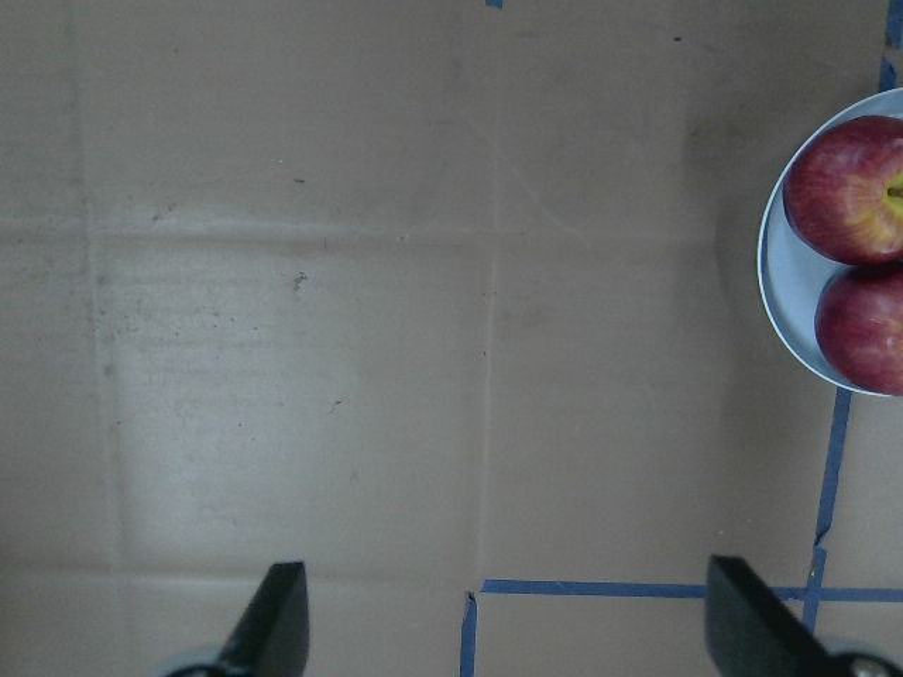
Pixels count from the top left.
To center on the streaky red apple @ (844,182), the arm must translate right.
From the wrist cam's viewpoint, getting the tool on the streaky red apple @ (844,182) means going up.
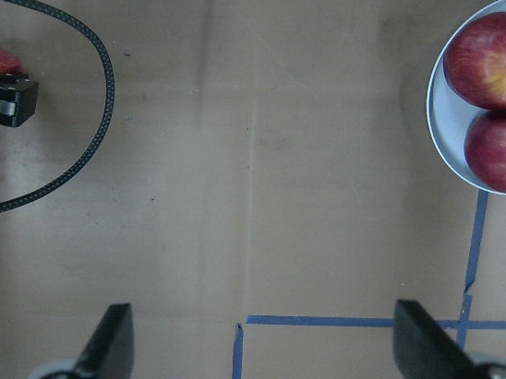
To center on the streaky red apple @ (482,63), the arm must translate right.
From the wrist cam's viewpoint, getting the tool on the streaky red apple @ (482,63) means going up.
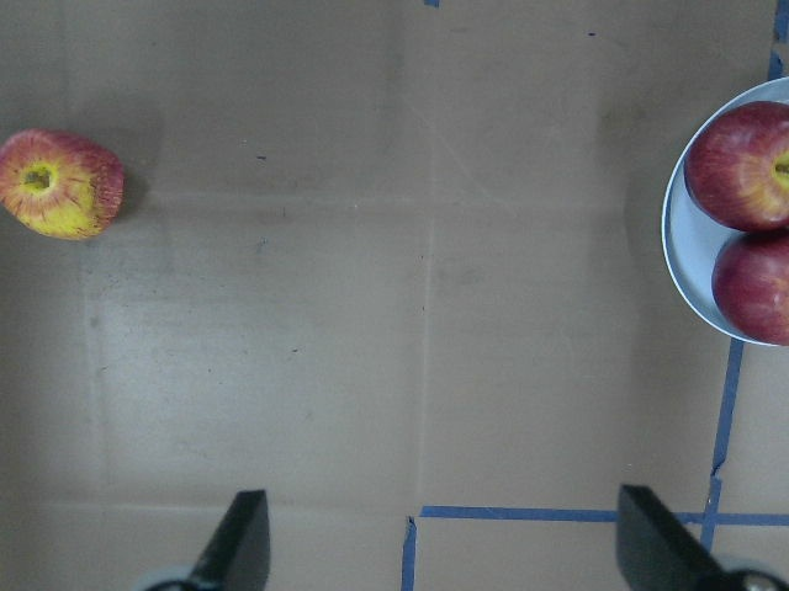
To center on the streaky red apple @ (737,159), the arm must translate right.
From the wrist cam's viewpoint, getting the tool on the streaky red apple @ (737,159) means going up.
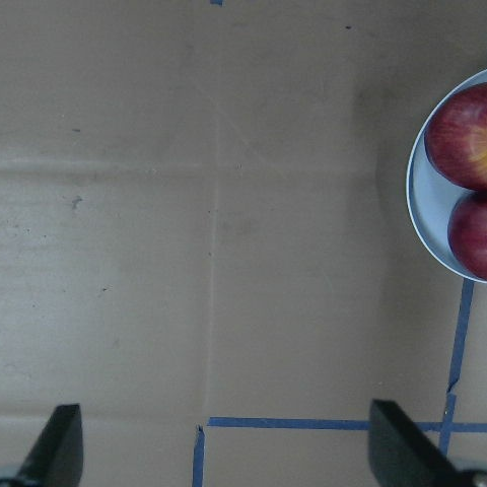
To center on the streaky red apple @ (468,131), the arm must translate right.
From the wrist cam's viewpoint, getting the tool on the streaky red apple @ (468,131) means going up.
